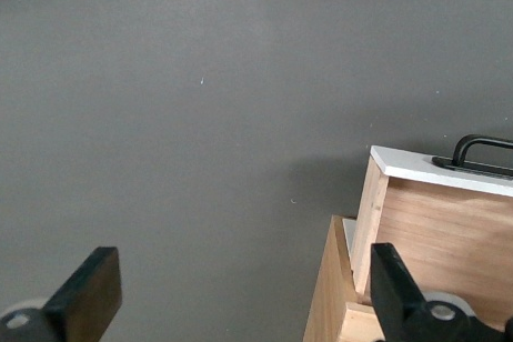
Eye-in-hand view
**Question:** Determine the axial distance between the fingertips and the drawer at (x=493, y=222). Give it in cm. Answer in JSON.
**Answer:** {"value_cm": 28.0}

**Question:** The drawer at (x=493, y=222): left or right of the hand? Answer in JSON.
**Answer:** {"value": "right"}

